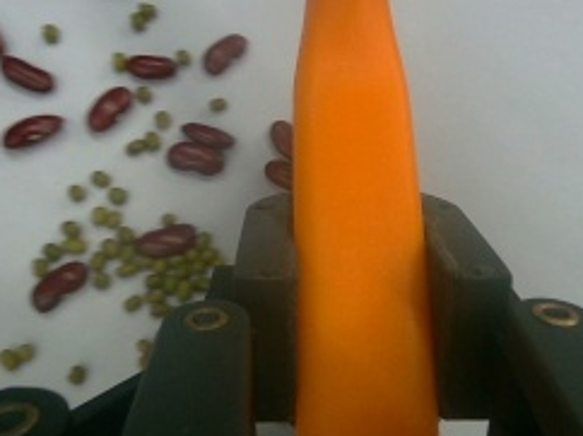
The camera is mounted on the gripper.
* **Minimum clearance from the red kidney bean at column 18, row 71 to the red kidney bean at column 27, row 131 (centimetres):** 1 centimeter
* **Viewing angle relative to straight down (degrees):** 22°
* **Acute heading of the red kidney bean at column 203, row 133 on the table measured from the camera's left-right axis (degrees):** 17°
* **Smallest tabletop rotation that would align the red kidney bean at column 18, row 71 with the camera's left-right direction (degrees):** 23°
